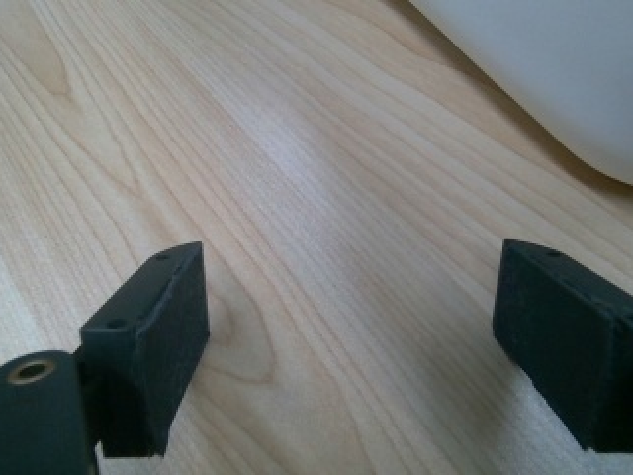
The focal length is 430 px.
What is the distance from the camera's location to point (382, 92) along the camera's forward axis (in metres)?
0.145

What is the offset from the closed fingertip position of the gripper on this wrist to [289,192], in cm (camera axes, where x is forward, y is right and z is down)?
(1.1, -1.6, -2.1)

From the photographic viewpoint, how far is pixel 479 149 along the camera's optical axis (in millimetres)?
132

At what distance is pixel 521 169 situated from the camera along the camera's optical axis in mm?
128

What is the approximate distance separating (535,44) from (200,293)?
105mm

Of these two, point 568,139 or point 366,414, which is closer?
point 366,414

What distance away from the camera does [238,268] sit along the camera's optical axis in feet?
0.365

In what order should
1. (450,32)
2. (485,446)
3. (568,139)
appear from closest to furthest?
(485,446) < (568,139) < (450,32)

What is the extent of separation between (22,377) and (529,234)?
0.116 meters

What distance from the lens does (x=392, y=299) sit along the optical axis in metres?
0.107

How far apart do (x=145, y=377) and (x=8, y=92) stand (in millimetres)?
135

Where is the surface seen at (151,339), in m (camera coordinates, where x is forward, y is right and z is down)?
(0.063, -0.024, 0.015)

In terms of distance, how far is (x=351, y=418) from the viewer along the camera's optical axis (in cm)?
9.3

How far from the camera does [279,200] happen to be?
122 mm

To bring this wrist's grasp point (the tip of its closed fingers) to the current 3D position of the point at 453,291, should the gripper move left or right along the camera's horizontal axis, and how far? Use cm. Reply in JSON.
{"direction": "right", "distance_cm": 2.7}

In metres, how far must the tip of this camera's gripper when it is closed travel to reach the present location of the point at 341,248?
0.006

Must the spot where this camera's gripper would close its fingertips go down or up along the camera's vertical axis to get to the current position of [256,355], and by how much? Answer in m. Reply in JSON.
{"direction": "down", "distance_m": 0.019}

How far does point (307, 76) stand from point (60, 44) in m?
0.093

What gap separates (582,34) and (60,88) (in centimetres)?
15.7

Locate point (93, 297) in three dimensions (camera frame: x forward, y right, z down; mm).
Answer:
(107, -56, 15)

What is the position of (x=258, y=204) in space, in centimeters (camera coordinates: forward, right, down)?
(12.1, -1.6, -0.9)

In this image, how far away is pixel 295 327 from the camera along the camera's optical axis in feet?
0.340

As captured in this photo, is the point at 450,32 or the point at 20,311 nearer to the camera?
the point at 20,311

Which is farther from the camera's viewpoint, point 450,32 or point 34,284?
point 450,32

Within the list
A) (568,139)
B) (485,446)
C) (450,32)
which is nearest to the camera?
(485,446)

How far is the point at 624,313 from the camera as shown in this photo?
0.062 m

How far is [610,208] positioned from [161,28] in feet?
0.539
